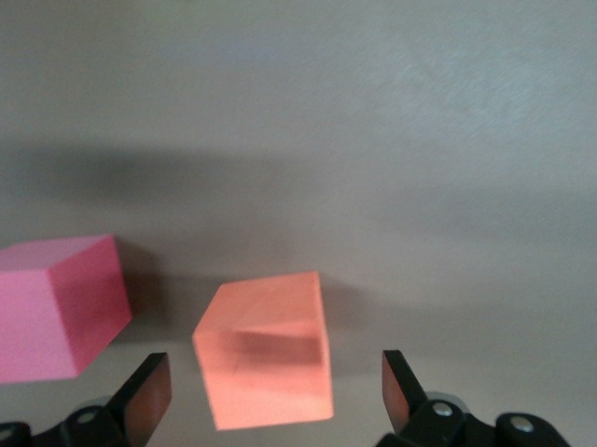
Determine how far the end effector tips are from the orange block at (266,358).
approx. 1 cm
